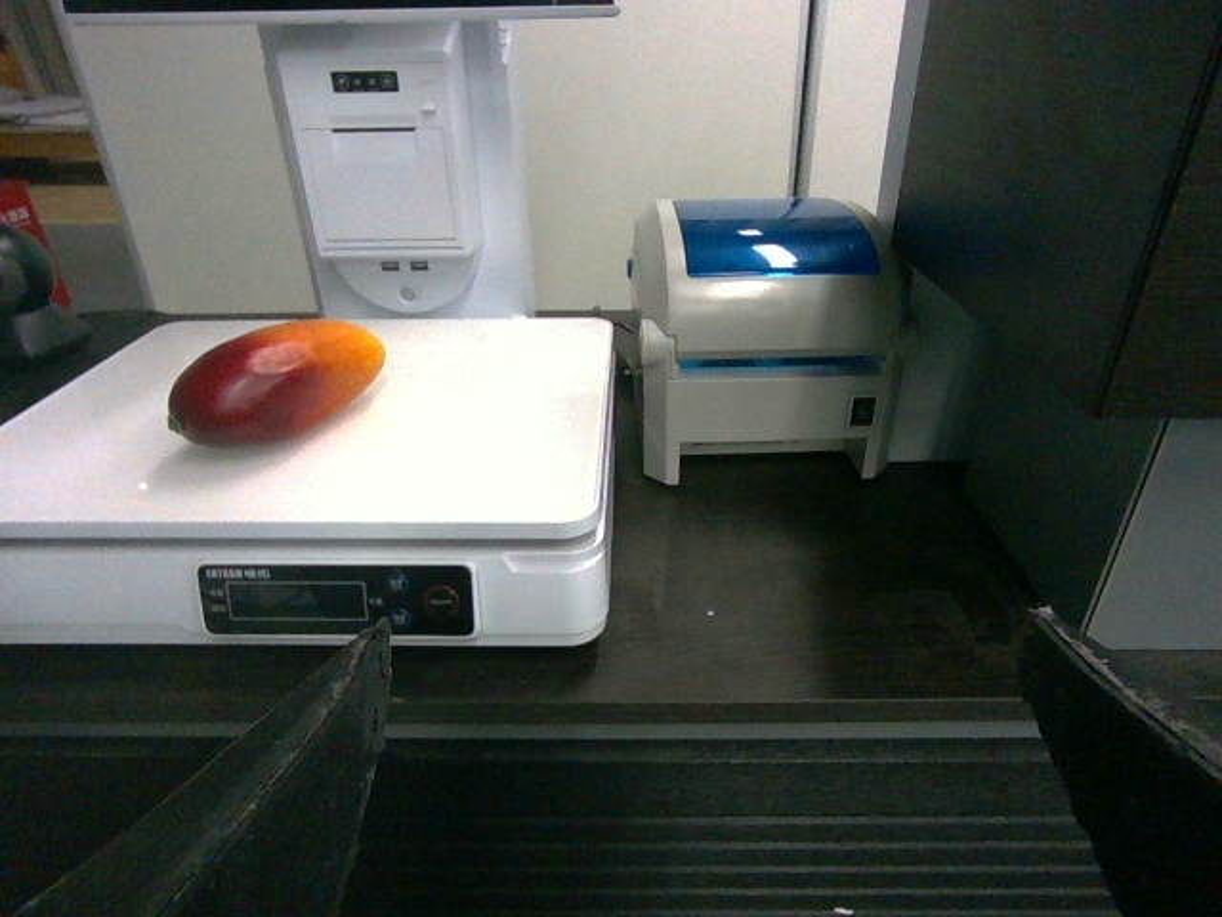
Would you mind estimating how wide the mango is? 2.4 inches
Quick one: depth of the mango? 15.4 inches
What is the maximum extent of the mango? 4.5 inches
